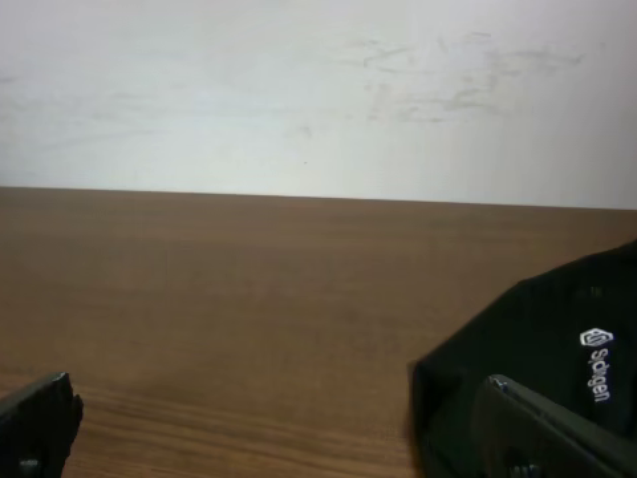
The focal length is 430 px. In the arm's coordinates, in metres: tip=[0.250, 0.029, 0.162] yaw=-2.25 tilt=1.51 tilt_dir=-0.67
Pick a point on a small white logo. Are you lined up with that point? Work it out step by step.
Small white logo: pixel (595, 337)
Spot straight below the gripper: below the picture
Gap right in the picture ≈ 0.244 m
Gap up in the picture ≈ 0.196 m
Picture right, in the arm's axes = (cos(yaw), sin(yaw)) = (cos(-2.25), sin(-2.25)) = (-0.628, -0.778)
Picture up, in the arm's axes = (-sin(yaw), cos(yaw)) = (0.778, -0.628)
Move = gap right × picture right + gap up × picture up = 0.244 × (-0.628, -0.778) + 0.196 × (0.778, -0.628) = (-0.001, -0.313) m
New position = tip + move = (0.250, 0.029) + (-0.001, -0.313) = (0.249, -0.284) m
Length of the move = √((-0.001)² + (-0.313)²) = 0.313 m
Lined up (within 0.02 m)? 0.313 ≥ 0.02, so no
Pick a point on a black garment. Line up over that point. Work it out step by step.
Black garment: pixel (625, 292)
Spot straight below the gripper: below the picture
Gap right in the picture ≈ 0.297 m
Gap up in the picture ≈ 0.242 m
Picture right, in the arm's axes = (cos(yaw), sin(yaw)) = (cos(-2.25), sin(-2.25)) = (-0.628, -0.778)
Picture up, in the arm's axes = (-sin(yaw), cos(yaw)) = (0.778, -0.628)
Move = gap right × picture right + gap up × picture up = 0.297 × (-0.628, -0.778) + 0.242 × (0.778, -0.628) = (0.002, -0.383) m
New position = tip + move = (0.250, 0.029) + (0.002, -0.383) = (0.252, -0.354) m
Length of the move = √(0.002² + (-0.383)²) = 0.383 m
Lined up already (within 0.02 m)? 0.383 ≥ 0.02, so no
